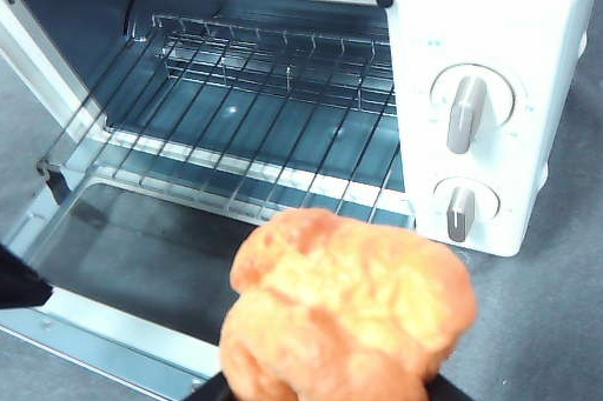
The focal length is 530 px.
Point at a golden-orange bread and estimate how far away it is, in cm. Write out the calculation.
Position in the image: (344, 313)
Edge pixels: (223, 371), (434, 376)
Size in pixels = sqrt((434 - 223)^2 + (376 - 371)^2) = 211 px
Real size: about 4.2 cm
Depth = focal length * real size / size in pixels = 530 * 4.2 / 211 = 10.5 cm
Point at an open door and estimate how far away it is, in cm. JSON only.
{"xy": [116, 326], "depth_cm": 35.4}
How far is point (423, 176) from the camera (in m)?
0.296
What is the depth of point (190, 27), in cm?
45.9
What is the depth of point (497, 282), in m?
0.351
